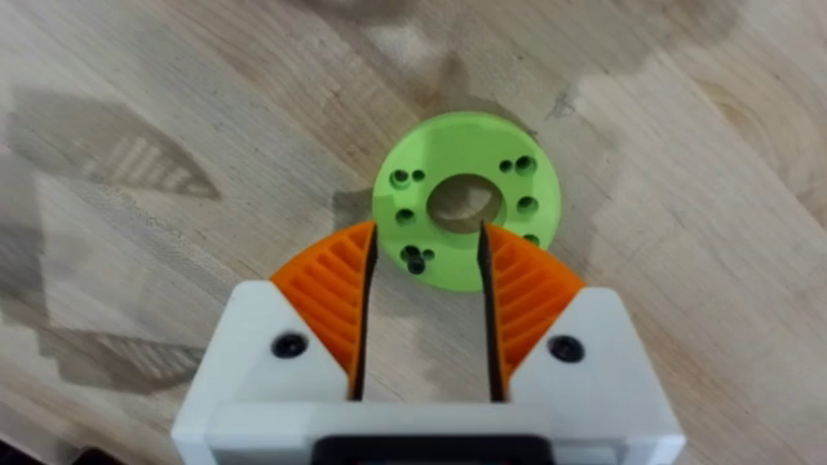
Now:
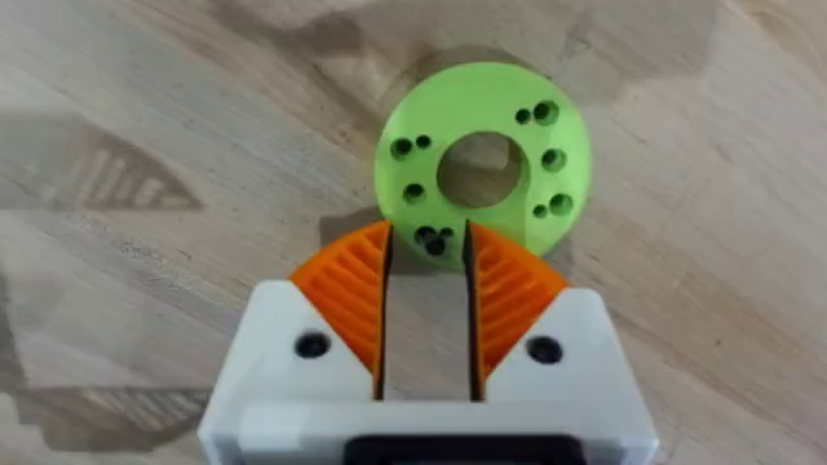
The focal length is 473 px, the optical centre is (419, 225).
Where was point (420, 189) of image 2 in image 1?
[411, 213]
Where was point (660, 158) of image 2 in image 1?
[623, 214]
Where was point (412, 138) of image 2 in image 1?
[409, 171]
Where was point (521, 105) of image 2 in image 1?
[505, 156]
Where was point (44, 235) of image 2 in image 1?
[81, 201]
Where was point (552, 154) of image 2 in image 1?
[527, 200]
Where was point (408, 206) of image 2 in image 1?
[399, 226]
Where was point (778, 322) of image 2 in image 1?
[705, 366]
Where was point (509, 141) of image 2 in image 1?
[492, 185]
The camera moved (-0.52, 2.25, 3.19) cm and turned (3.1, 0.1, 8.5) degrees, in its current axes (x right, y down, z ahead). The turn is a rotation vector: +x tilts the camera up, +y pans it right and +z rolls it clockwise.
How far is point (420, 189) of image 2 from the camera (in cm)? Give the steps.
Match in image 1: (411, 213)
Lens distortion: small
Corrected for the turn = (411, 213) rotated by (-3.1, -0.1, -8.5) degrees = (410, 240)
Parallax in y = 240 - 189 = 51 px
Pixels from centre = 240 - 225 = 15 px
Depth = (focal length × move down - pixels from centre × move ahead) / parallax = (473 × 2.25 - 15 × 3.19) / 51 = (1064.25 - 47.85) / 51 = 1016.4 / 51 = 19.9 cm
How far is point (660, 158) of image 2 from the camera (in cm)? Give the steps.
Match in image 1: (623, 214)
Lens distortion: small
Corrected for the turn = (623, 214) rotated by (-3.1, -0.1, -8.5) degrees = (620, 210)
Parallax in y = 210 - 158 = 52 px
Pixels from centre = 210 - 225 = -15 px
Depth = (focal length × move down - pixels from centre × move ahead) / parallax = (473 × 2.25 - (-15) × 3.19) / 52 = (1064.25 - (-47.85)) / 52 = 1112.1 / 52 = 21.4 cm
